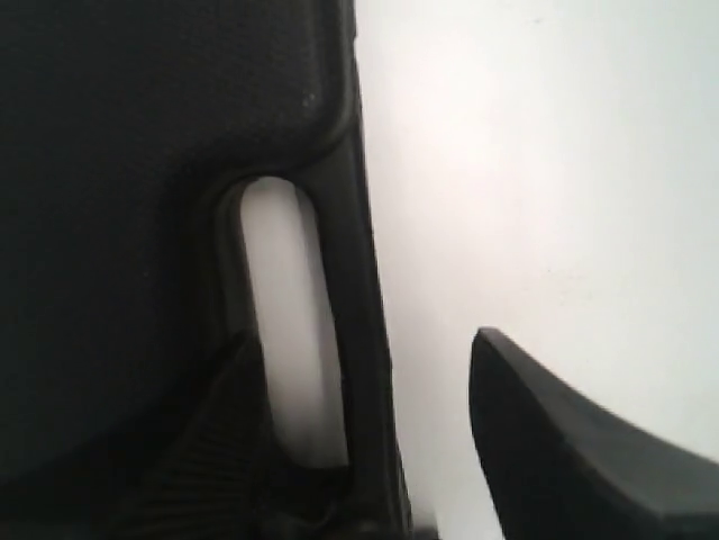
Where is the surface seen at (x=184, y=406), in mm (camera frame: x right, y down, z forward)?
(-26, 24, 84)

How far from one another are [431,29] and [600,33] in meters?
0.051

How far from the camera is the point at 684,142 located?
0.176 m

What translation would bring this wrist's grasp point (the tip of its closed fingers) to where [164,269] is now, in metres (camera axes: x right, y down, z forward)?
(-0.045, -0.029, 0.004)

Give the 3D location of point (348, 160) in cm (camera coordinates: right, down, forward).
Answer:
(-0.2, -2.1, 13.4)

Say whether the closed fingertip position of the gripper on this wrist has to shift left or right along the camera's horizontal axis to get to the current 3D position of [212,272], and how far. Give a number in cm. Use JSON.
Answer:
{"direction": "left", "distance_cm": 3.6}

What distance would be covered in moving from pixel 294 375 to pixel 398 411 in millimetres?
38

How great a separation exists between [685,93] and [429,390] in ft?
0.410

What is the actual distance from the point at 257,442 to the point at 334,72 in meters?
0.079

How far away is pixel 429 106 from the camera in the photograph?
0.173 meters

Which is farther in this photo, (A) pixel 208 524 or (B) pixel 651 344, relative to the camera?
(B) pixel 651 344

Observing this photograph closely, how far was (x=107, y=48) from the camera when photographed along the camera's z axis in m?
0.115

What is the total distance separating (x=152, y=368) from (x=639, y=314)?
153 millimetres

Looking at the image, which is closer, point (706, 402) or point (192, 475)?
point (192, 475)

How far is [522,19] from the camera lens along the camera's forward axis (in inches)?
6.64

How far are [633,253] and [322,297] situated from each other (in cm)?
10.3

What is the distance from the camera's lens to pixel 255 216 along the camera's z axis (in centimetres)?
17.8

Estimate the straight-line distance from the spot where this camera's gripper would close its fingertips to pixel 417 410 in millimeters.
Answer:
78

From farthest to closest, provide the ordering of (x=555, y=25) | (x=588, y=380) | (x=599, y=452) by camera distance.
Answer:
1. (x=588, y=380)
2. (x=555, y=25)
3. (x=599, y=452)

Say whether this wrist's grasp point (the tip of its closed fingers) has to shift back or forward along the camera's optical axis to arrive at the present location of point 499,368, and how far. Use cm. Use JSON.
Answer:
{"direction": "back", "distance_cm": 2.2}

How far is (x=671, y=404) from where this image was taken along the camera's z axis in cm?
19.2

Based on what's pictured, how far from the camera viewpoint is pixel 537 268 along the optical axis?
0.601 ft

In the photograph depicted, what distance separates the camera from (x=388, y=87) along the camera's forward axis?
0.564 feet

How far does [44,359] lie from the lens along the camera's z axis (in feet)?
0.415

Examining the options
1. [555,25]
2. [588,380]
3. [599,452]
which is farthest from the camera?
[588,380]

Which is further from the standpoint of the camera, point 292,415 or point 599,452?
point 292,415

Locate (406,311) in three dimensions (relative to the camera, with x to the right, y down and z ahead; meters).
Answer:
(0.016, 0.021, 0.186)
